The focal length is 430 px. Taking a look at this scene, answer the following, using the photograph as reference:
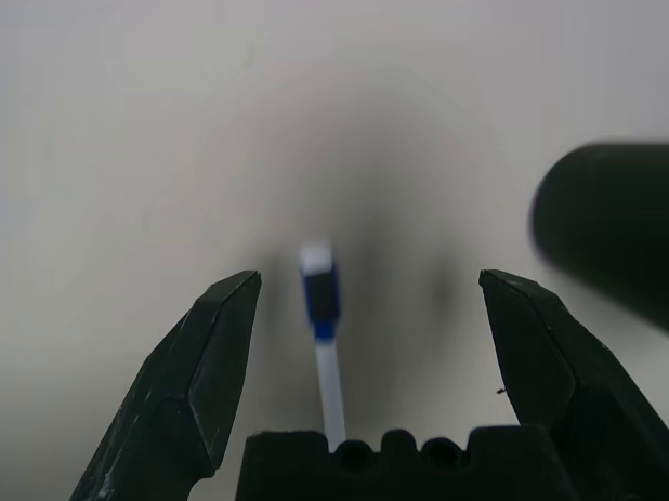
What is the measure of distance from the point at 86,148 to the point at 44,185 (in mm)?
18

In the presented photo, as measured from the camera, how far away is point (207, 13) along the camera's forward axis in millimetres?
128

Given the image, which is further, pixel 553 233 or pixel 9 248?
pixel 553 233

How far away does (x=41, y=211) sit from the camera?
135 mm

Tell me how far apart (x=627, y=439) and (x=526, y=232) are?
0.406ft

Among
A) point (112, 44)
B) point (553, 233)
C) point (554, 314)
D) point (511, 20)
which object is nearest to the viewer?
point (554, 314)

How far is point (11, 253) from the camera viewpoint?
0.136 metres

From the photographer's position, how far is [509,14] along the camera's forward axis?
149 millimetres

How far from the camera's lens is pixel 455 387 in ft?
0.652

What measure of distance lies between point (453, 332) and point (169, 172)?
0.434 ft

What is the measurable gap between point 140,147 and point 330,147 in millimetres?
63

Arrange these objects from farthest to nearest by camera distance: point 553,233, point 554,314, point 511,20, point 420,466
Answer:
point 553,233, point 511,20, point 554,314, point 420,466

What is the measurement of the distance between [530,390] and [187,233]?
11.5 cm

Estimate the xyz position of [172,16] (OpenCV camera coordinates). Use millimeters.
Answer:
(-49, -70, 126)

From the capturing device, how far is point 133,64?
12.8 centimetres

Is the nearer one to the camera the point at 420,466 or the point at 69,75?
the point at 420,466

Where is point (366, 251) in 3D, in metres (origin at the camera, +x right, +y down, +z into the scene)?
(0.012, 0.000, 0.166)

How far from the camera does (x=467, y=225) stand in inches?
6.79

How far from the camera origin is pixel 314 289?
0.159 metres

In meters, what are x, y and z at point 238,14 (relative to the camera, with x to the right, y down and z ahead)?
(-0.030, -0.073, 0.130)

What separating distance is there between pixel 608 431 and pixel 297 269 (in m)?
0.111

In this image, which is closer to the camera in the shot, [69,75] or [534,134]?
[69,75]

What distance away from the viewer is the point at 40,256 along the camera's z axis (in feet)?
0.456
